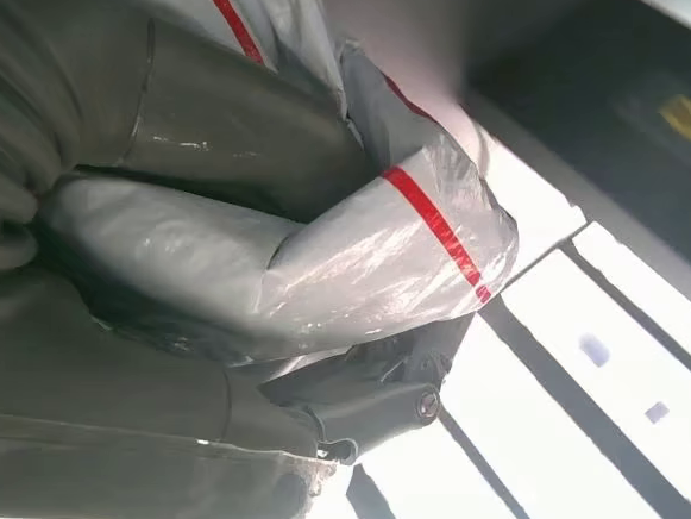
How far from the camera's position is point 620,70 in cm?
36.8

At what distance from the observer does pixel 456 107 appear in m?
0.41

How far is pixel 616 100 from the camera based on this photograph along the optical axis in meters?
0.36

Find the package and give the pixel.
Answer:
[365, 254]

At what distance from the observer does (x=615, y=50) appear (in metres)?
0.38

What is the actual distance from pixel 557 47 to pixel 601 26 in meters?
0.04

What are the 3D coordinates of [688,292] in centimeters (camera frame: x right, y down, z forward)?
(20.2, 1.9, 28.3)

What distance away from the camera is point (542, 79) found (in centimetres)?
38.4

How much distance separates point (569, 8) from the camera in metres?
0.41

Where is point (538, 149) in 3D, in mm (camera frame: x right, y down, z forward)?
(138, -79, 357)

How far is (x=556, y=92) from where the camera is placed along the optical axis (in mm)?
375

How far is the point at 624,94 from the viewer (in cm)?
35.8
